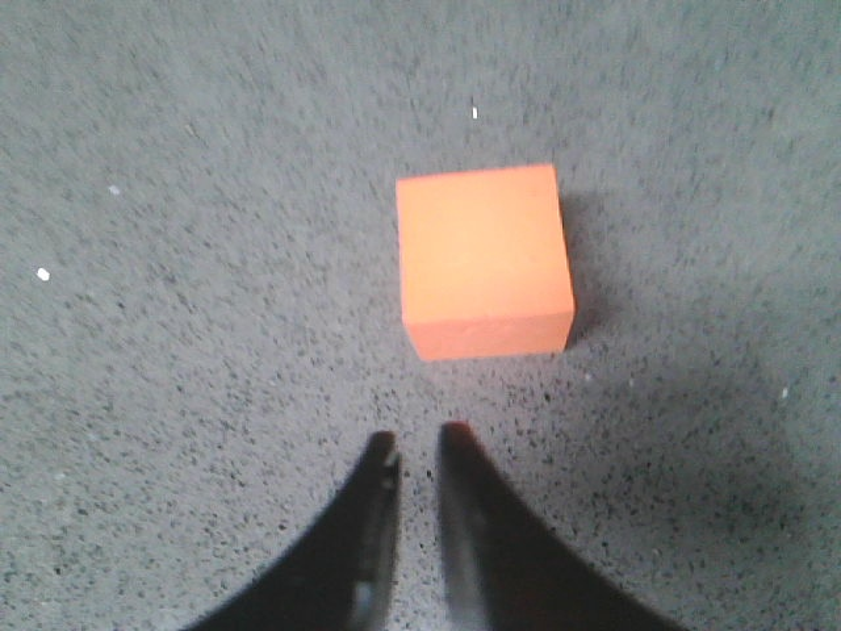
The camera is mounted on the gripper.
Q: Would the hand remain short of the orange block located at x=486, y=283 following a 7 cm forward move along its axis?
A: yes
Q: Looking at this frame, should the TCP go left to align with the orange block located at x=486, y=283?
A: no
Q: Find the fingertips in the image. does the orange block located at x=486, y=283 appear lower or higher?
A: higher
